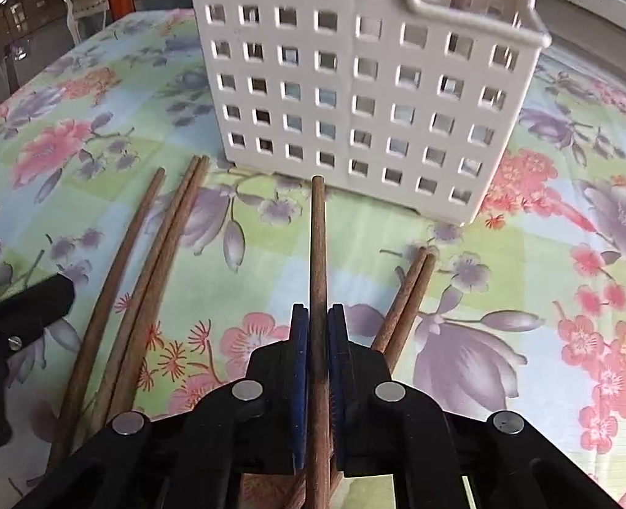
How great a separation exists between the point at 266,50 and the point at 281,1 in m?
0.03

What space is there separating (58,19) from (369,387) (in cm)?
485.8

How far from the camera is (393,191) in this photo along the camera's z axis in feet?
0.60

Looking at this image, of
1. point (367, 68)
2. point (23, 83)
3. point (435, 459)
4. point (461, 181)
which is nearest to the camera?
point (435, 459)

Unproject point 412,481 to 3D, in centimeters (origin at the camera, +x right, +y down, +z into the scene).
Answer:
(1.6, 3.7, 5.2)

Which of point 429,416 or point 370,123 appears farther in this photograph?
point 370,123

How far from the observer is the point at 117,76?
30.6 centimetres

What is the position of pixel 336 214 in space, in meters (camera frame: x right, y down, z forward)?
(0.012, -0.020, 0.194)

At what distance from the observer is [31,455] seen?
116 millimetres

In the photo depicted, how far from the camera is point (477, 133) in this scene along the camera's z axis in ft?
0.47

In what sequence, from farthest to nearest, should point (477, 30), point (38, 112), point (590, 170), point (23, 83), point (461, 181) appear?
point (23, 83), point (38, 112), point (590, 170), point (461, 181), point (477, 30)

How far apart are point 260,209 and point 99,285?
93 millimetres

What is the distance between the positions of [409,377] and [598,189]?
0.19 m

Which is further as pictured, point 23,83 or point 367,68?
point 23,83

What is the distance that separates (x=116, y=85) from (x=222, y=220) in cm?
22.0

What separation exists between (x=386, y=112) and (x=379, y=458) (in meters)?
0.13

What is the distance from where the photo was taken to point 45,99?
0.30 m

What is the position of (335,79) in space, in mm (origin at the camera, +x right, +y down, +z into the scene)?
(9, -72, 145)

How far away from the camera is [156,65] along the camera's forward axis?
311mm

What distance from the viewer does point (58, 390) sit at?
13.7cm

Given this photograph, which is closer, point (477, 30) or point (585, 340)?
point (477, 30)

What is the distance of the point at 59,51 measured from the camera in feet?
7.63

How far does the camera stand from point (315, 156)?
0.18m
